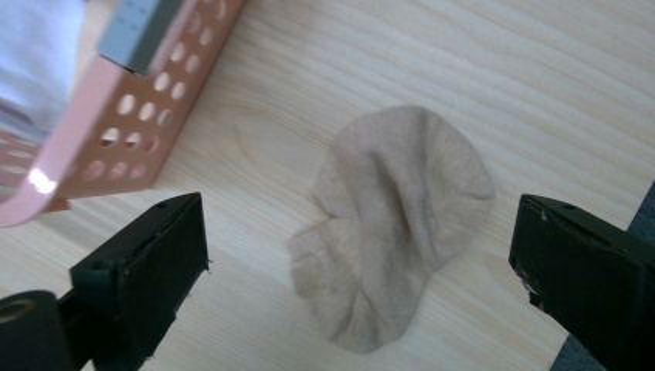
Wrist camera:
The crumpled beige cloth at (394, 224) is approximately 3.2 in in width.
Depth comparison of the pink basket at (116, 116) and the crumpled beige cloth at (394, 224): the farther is the crumpled beige cloth.
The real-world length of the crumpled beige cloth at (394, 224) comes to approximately 5.0 in.
